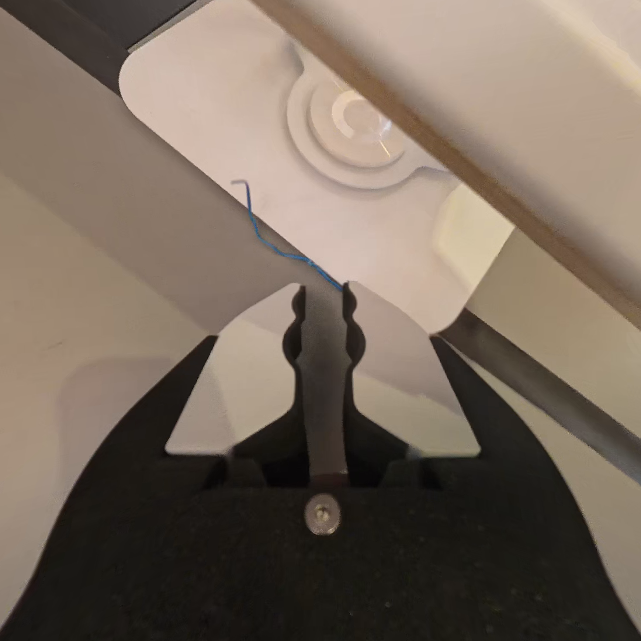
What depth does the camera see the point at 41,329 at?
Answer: 133 millimeters
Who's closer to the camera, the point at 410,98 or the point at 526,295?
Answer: The point at 410,98
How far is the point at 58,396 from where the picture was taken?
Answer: 131 millimeters
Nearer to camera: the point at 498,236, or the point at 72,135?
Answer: The point at 72,135
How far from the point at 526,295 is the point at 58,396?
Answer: 248 millimeters
